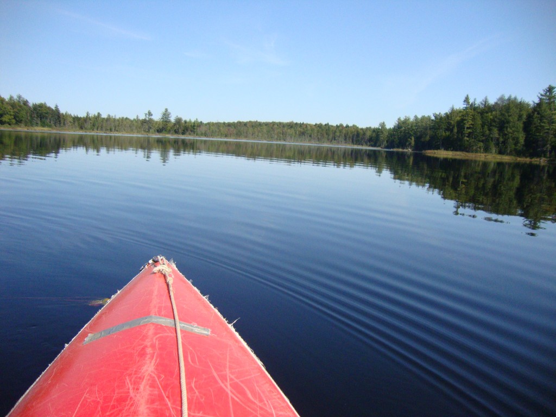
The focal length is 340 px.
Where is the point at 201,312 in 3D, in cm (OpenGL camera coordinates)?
(-97, -132, -436)

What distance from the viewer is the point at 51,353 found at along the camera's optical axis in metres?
4.74

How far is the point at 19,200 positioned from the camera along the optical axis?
42.9 feet

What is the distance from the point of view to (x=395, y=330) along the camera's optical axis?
5.98 m

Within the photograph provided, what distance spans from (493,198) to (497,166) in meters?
36.7

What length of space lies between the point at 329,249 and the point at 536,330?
16.1 feet

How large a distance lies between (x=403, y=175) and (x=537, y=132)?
64279mm

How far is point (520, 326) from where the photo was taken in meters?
6.52

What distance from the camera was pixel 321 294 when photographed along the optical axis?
23.4 feet

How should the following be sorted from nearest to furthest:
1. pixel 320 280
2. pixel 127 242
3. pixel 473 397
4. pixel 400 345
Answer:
pixel 473 397
pixel 400 345
pixel 320 280
pixel 127 242

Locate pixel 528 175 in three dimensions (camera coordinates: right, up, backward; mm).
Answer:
(28467, 3732, -38906)

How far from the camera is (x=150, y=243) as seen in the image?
9438 mm

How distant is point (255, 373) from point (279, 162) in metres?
36.7

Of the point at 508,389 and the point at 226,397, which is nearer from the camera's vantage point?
the point at 226,397

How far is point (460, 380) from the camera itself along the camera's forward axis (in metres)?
4.88

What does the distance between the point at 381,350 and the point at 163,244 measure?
20.8 ft

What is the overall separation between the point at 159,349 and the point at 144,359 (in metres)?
0.16

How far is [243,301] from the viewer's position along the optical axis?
21.8 feet

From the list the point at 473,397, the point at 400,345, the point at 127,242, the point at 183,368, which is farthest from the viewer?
the point at 127,242

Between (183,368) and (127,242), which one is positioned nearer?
(183,368)

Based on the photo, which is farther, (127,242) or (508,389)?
(127,242)

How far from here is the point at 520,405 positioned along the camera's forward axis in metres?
4.52

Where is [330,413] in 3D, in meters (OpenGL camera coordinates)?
(0.63, -2.45, -4.10)
